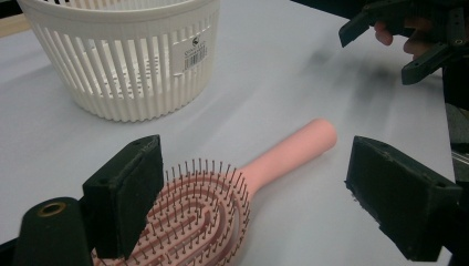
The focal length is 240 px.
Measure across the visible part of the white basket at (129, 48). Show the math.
Physical span: about 13.3 cm
Opposite edges: (51, 60), (212, 60)
Span in pixels = 212 - 51 = 161 px
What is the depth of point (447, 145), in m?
0.262
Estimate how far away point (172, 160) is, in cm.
20.1
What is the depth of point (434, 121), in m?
0.290
